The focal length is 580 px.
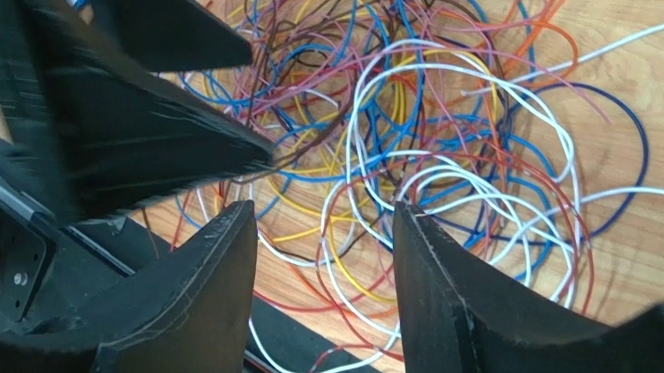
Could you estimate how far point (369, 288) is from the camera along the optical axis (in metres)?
0.311

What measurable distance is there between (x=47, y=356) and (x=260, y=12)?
0.369 metres

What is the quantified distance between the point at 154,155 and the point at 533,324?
170 millimetres

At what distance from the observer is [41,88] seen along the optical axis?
17.5 cm

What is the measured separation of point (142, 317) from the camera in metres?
0.078

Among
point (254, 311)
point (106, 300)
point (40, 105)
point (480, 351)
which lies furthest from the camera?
point (254, 311)

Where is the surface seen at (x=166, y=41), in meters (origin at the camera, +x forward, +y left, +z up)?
(0.288, 0.084, 0.074)

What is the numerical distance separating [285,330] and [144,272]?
0.815 feet

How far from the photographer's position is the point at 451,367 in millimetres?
76

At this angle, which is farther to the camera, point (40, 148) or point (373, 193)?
point (373, 193)

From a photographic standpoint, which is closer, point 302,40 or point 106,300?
point 106,300

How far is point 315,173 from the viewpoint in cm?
34.1

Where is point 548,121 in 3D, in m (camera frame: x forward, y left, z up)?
(0.268, -0.100, 0.031)

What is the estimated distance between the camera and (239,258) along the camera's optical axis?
0.120 meters

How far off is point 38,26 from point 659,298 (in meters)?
0.252

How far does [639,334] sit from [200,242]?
0.089 m

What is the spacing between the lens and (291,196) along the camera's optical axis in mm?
349

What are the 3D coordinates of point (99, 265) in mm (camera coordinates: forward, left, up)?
(432, 174, -59)

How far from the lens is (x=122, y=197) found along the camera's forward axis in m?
0.218

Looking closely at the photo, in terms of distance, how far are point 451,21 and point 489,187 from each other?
97mm

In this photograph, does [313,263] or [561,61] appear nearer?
[561,61]

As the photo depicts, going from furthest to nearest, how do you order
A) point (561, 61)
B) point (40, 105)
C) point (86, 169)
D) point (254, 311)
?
point (254, 311) → point (561, 61) → point (86, 169) → point (40, 105)

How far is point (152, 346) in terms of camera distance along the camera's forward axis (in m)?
0.064
